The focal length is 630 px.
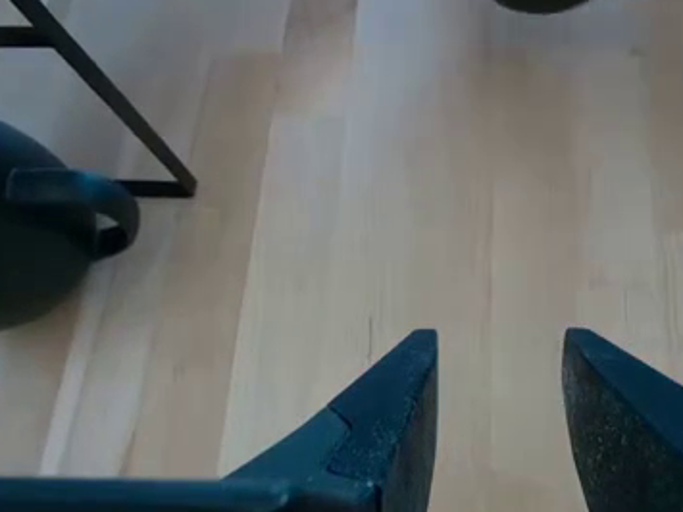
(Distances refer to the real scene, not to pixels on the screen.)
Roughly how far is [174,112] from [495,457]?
28.8 cm

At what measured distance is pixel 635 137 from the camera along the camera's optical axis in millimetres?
356

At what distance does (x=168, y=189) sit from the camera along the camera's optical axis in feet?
1.292

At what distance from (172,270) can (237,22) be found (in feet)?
0.588

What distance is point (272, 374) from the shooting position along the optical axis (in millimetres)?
345

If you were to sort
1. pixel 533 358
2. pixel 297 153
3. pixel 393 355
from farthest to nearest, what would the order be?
pixel 297 153 > pixel 533 358 > pixel 393 355

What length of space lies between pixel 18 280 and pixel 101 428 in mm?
88

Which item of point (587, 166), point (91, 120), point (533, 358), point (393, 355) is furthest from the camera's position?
point (91, 120)

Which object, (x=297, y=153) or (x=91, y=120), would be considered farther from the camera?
(x=91, y=120)

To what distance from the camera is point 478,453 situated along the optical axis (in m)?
0.311

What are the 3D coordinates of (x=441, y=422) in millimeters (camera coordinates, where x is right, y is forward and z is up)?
(52, 320, -86)

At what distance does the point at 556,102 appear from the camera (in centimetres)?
37.3

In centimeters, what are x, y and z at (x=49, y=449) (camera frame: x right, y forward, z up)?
(-15.0, 35.3, -10.1)

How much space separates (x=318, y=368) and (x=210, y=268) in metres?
0.088

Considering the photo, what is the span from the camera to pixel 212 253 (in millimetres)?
377

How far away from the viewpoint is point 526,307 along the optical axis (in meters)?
0.332

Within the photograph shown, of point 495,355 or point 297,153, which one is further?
point 297,153

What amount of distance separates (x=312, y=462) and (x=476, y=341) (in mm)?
280

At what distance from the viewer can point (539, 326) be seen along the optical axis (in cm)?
32.7

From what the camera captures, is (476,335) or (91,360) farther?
(91,360)

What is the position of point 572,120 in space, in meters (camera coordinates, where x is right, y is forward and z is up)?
(0.143, 0.367, 0.084)

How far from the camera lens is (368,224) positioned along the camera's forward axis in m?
0.366
